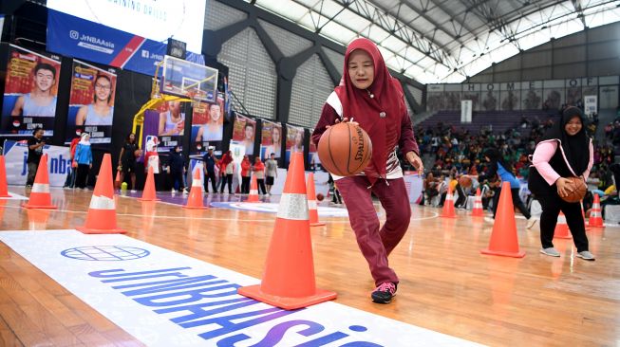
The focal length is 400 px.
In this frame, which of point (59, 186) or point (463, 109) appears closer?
point (59, 186)

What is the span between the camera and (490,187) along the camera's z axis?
13312 mm

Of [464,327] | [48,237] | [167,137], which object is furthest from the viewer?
[167,137]

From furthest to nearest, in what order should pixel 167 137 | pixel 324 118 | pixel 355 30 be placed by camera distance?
pixel 355 30 → pixel 167 137 → pixel 324 118

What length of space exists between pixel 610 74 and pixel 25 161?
113ft

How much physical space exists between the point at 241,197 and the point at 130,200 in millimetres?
4296

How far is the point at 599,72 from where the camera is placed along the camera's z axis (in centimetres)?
2916

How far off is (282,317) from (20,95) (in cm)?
1221

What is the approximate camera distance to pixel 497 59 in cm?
3312

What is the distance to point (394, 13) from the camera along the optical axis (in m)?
24.1

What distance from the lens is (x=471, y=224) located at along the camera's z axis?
798cm

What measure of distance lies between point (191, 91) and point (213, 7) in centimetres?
654

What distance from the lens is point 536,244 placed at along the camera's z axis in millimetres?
5160

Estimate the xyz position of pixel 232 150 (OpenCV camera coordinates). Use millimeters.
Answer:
(-3153, -942, 16375)

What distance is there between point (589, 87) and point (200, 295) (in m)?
33.7

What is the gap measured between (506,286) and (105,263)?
8.52 ft

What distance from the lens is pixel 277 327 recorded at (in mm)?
1634

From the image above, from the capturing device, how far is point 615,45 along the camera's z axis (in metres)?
28.5

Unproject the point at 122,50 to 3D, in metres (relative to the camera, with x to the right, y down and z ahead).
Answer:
(-6.15, -4.02, 13.22)

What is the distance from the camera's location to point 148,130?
13570mm

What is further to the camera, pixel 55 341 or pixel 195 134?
pixel 195 134

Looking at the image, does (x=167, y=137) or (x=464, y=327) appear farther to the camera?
(x=167, y=137)

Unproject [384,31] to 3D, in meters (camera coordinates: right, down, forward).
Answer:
(4.68, -8.96, 25.53)
